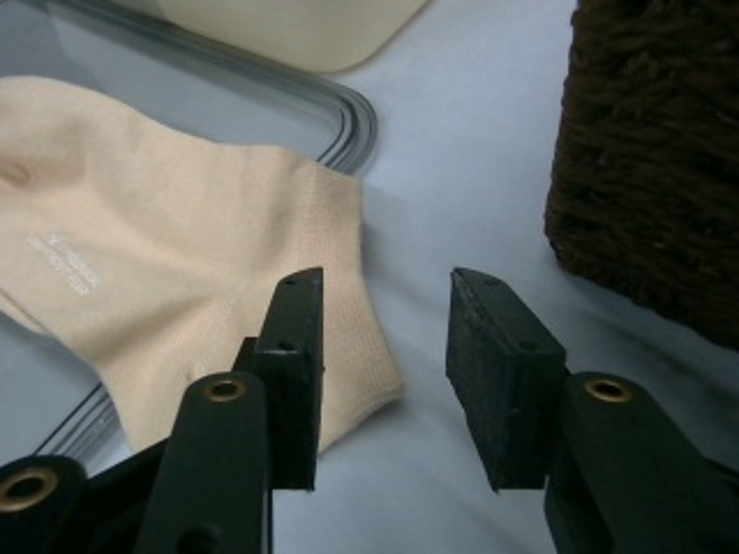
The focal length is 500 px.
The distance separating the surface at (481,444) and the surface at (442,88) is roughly 0.144 m.
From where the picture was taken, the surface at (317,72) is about 0.202 m away.
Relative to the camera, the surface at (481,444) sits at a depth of 0.085 m.
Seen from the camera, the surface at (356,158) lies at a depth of 0.175 m.
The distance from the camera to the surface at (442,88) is 0.190 m.
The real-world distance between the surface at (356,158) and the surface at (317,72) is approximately 0.052 m.
